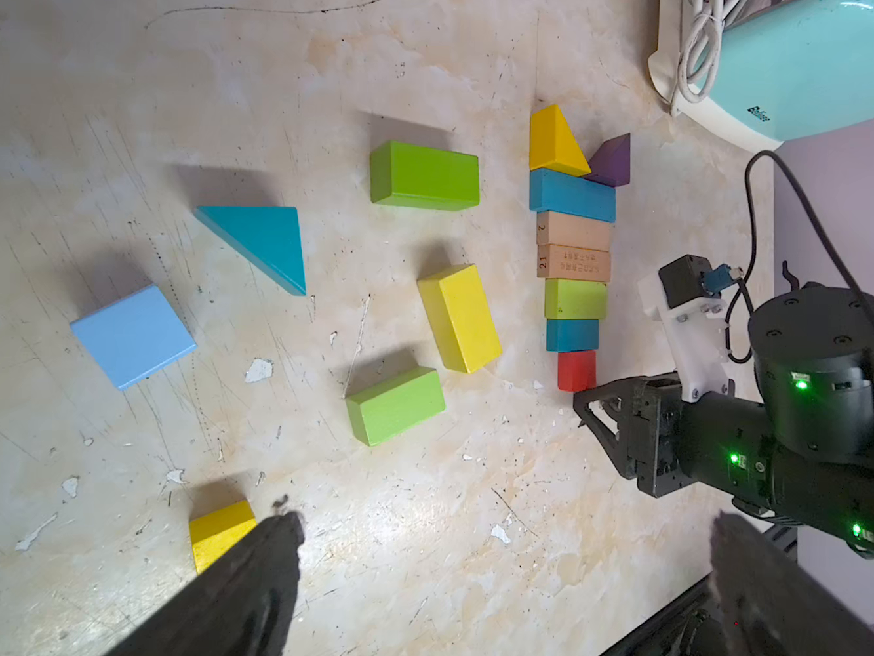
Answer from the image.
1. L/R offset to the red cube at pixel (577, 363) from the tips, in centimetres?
6.7 centimetres to the right, roughly.
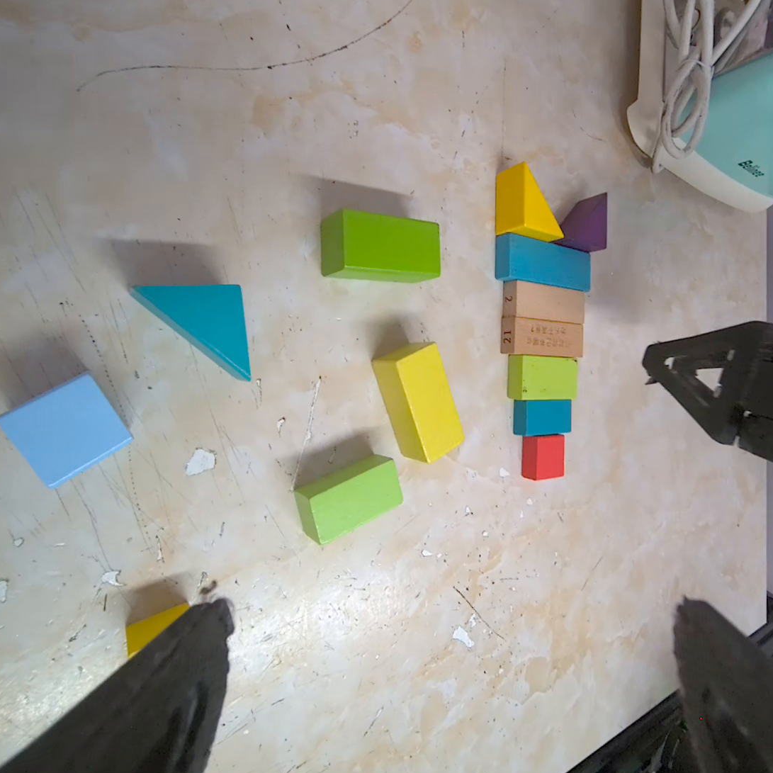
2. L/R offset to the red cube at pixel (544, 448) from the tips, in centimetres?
7.5 centimetres to the right, roughly.
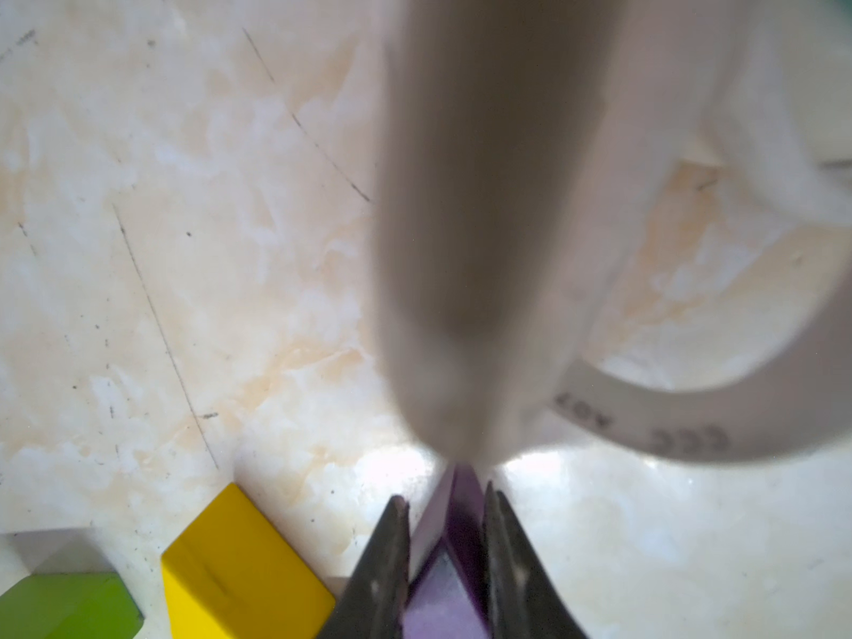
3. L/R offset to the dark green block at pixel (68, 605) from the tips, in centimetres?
15.6 centimetres to the left, roughly.
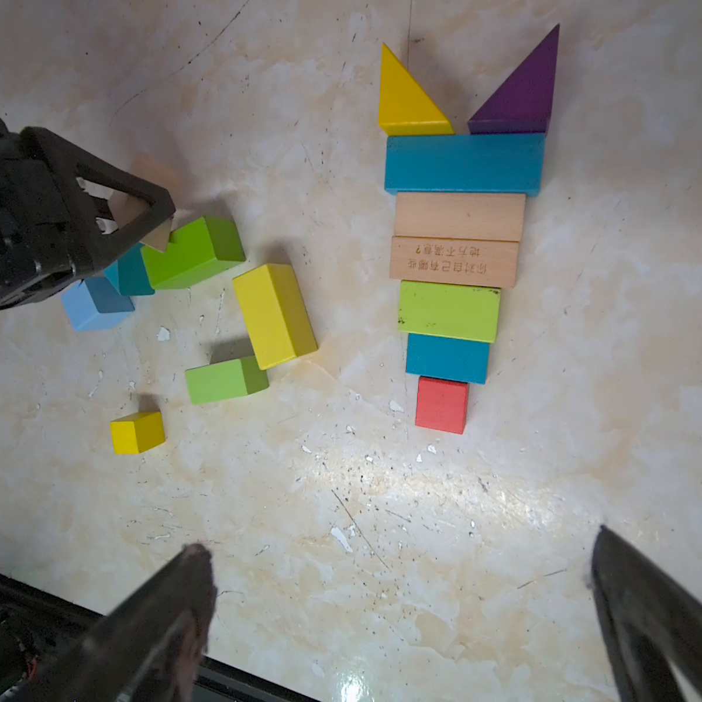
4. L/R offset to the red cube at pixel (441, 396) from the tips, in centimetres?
2.2 centimetres to the right, roughly.
